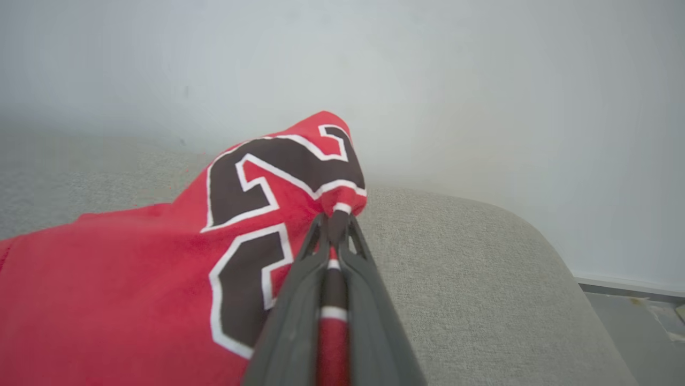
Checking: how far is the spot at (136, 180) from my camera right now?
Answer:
That's 22.7 centimeters.
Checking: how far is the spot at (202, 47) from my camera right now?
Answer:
That's 32.7 centimeters.
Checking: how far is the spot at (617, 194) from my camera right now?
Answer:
That's 45.7 centimeters.
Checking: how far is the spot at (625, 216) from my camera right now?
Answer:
That's 49.4 centimeters.
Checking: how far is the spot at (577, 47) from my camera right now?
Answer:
That's 30.5 centimeters.
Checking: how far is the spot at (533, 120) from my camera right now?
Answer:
That's 37.3 centimeters.
